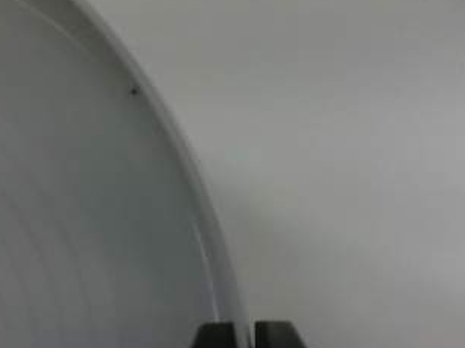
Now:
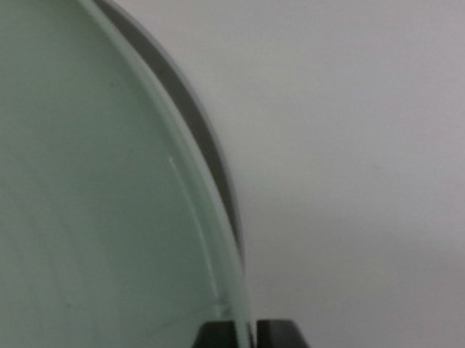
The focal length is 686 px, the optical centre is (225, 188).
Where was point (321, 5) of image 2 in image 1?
[336, 143]
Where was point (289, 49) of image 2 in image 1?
[303, 182]
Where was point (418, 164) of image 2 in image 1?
[420, 303]
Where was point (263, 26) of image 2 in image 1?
[281, 158]
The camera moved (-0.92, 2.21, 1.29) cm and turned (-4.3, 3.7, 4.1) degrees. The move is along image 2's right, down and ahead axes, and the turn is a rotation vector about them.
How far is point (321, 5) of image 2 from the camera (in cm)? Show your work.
Same point in image 1: (336, 143)
Lens distortion: small
Corrected for the turn = (336, 143) rotated by (4.3, -3.7, -4.1) degrees = (286, 85)
Shift in y = 85 - 5 = 80 px
Pixels from centre = 85 - 188 = -103 px
Depth = (focal length * move down - pixels from centre * move ahead) / shift = (686 * 2.21 - (-103) * 1.29) / 80 = (1516.06 - (-132.87)) / 80 = 1648.93 / 80 = 20.6 cm
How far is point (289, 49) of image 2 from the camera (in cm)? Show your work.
Same point in image 1: (303, 182)
Lens distortion: small
Corrected for the turn = (303, 182) rotated by (4.3, -3.7, -4.1) degrees = (256, 127)
Shift in y = 127 - 49 = 78 px
Pixels from centre = 127 - 188 = -61 px
Depth = (focal length * move down - pixels from centre * move ahead) / shift = (686 * 2.21 - (-61) * 1.29) / 78 = (1516.06 - (-78.69)) / 78 = 1594.75 / 78 = 20.4 cm
